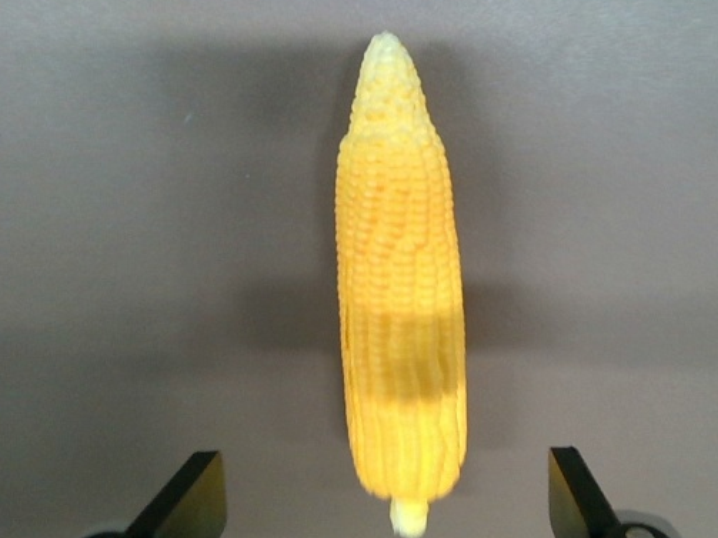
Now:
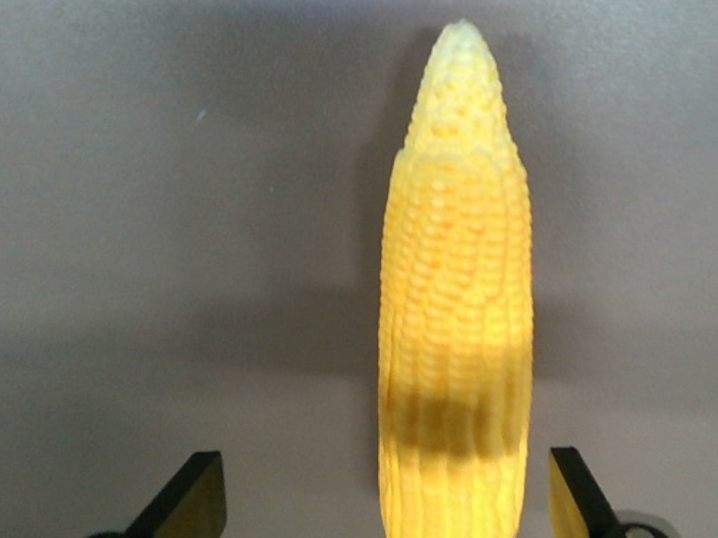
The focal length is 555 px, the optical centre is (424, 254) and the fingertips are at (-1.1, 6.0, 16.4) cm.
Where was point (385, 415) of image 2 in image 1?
[346, 354]
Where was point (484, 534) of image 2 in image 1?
[432, 450]
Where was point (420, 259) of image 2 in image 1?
[362, 217]
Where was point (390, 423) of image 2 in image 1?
[349, 359]
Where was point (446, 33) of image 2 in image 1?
[373, 42]
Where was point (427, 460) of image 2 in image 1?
[379, 386]
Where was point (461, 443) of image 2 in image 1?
[406, 370]
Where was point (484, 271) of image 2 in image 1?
[412, 224]
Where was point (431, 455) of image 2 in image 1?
[382, 382]
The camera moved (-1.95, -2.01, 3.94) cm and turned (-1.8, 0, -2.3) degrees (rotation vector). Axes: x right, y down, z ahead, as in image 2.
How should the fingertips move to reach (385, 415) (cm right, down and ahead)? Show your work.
Same point in image 1: (346, 354)
Lens distortion: small
Without the rotation = (346, 354) rotated by (1.8, 0, 2.3) degrees = (343, 333)
Parallax in y = 333 − 415 = -82 px
Pixels from centre = 333 − 254 = 79 px
Depth = (focal length × move down − pixels from centre × move ahead) ÷ parallax = (555 × (-2.01) − 79 × 3.94) ÷ (-82) = (-1115.55 − 311.26) ÷ (-82) = -1426.81 ÷ (-82) = 17.4 cm
Right of the camera = (x − centre x) × depth ÷ focal length = (385 − 424) × 17.4 ÷ 555 = -1.2 cm
Down from the camera = (y − centre y) × depth ÷ focal length = (415 − 254) × 17.4 ÷ 555 = 5.0 cm
From the fingertips = (right, down, depth) − fingertips = (-1.2, 5.0, 17.4) − (-1.1, 6.0, 16.4) = (-0.1, -1.0, 1.0) cm
Between the fingers? maybe
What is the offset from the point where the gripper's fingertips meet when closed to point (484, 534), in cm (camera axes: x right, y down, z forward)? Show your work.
Same point in image 1: (432, 450)
Lens distortion: small
Without the rotation = (432, 450) rotated by (1.8, 0, 2.3) degrees = (424, 431)
Parallax in y = 431 − 534 = -103 px
Pixels from centre = 431 − 254 = 177 px
Depth = (focal length × move down − pixels from centre × move ahead) ÷ parallax = (555 × (-2.01) − 177 × 3.94) ÷ (-103) = (-1115.55 − 697.38) ÷ (-103) = -1812.93 ÷ (-103) = 17.6 cm
Right of the camera = (x − centre x) × depth ÷ focal length = (484 − 424) × 17.6 ÷ 555 = 1.9 cm
Down from the camera = (y − centre y) × depth ÷ focal length = (534 − 254) × 17.6 ÷ 555 = 8.9 cm
From the fingertips = (right, down, depth) − fingertips = (1.9, 8.9, 17.6) − (-1.1, 6.0, 16.4) = (3.0, 2.9, 1.2) cm
Between the fingers? no
